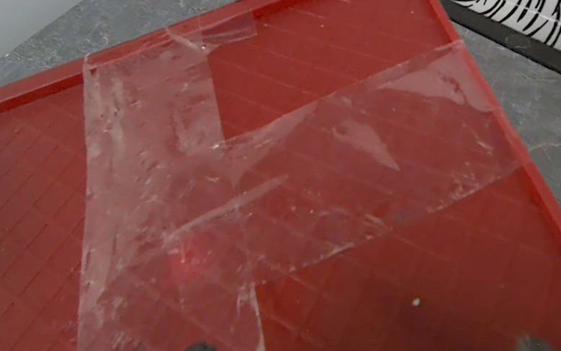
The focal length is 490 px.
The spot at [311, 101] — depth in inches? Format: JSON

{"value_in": 5.9}

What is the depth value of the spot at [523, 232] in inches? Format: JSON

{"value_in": 4.4}

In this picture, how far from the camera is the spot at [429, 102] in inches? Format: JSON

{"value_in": 5.3}

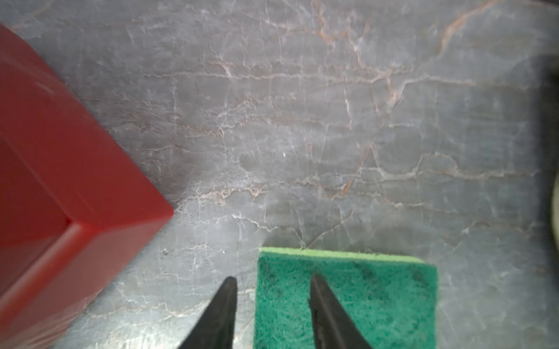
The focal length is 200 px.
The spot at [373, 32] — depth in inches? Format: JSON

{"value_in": 6.6}

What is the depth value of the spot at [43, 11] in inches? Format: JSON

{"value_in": 6.5}

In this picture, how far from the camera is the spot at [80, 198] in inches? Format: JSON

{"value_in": 3.3}

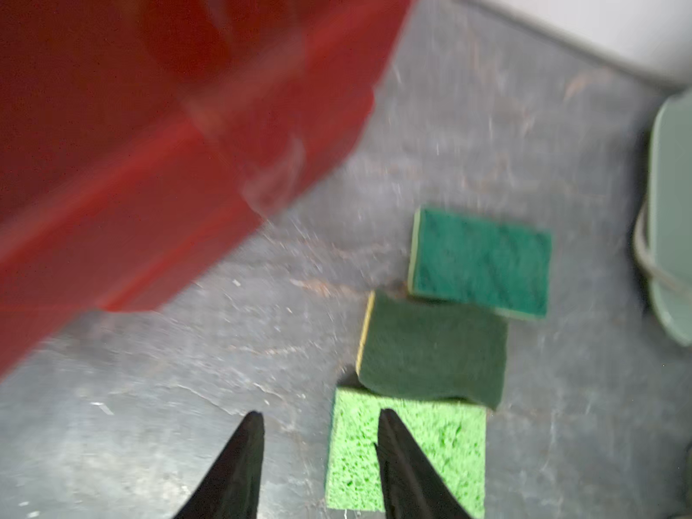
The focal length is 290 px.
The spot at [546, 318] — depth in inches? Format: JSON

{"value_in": 11.0}

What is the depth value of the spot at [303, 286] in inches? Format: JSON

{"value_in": 9.5}

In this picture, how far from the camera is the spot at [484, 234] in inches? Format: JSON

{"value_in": 10.2}

